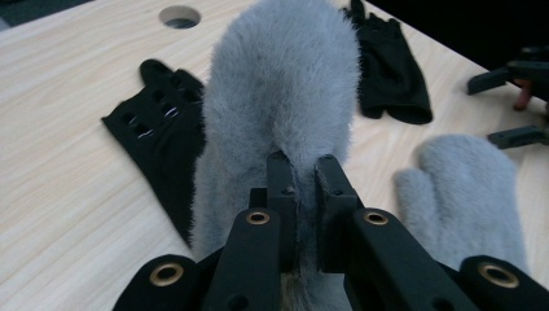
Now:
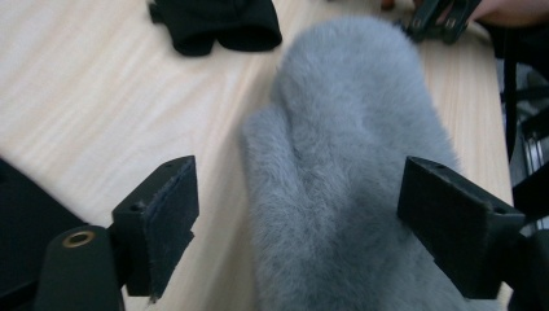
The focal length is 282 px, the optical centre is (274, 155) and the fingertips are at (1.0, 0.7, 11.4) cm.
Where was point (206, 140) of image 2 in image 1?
[374, 174]
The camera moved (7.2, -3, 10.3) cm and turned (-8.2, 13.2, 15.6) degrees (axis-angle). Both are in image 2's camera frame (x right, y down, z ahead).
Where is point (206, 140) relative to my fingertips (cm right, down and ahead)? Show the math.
Match in image 1: (374, 174)
Lens distortion: small
With the camera's turn undone = (374, 174) rotated by (8.2, -13.2, -15.6) degrees = (302, 116)
Shift in x = 302 − 206 = 96 px
Pixels from centre = 302 − 274 = 28 px
Depth = (focal length × move right − pixels from centre × move ahead) ÷ shift = (282 × 7.2 − 28 × 10.3) ÷ 96 = (2030.4 − 288.4) ÷ 96 = 1742 ÷ 96 = 18.1 cm
Right of the camera = (x − centre x) × depth ÷ focal length = (206 − 274) × 18.1 ÷ 282 = -4.4 cm
Down from the camera = (y − centre y) × depth ÷ focal length = (140 − 155) × 18.1 ÷ 282 = -1.0 cm
Offset = (right, down, depth) − fingertips = (-4.4, -1.0, 18.1) − (1.0, 0.7, 11.4) = (-5.4, -1.7, 6.7) cm
Would the fingertips close on that exact spot? no
